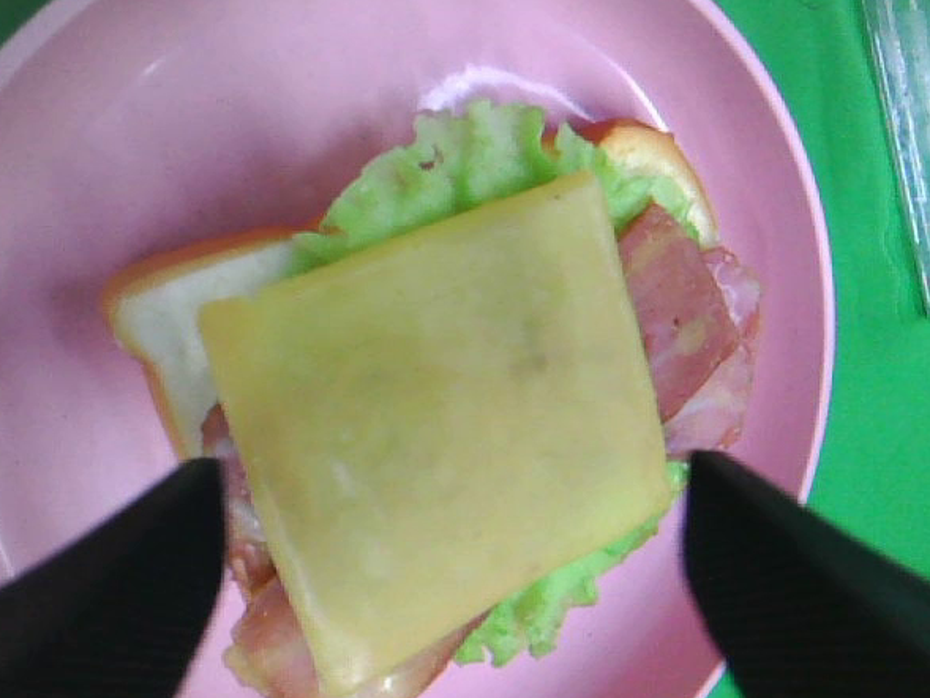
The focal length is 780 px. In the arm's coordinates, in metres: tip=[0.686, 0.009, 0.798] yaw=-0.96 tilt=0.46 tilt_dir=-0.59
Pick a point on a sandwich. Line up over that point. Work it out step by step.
Sandwich: at (453, 386)
Going straight down, the gripper lands at: (394, 454)
Error right in the picture ~ 0.012 m
Error up in the picture ~ 0.011 m
Picture right, in the arm's axes = (cos(yaw), sin(yaw)) = (cos(-0.96), sin(-0.96)) = (0.574, -0.819)
Picture up, in the arm's axes = (-sin(yaw), cos(yaw)) = (0.819, 0.574)
Move = error right * picture right + error up * picture up = 0.012 * (0.574, -0.819) + 0.011 * (0.819, 0.574) = (0.016, -0.004) m
New position = tip + move = (0.686, 0.009) + (0.016, -0.004) = (0.702, 0.005) m
Length of the move = sqrt(0.016**2 + (-0.004)**2) = 0.016 m
Lined up before moving (within 0.02 m)? 0.016 < 0.02, so yes
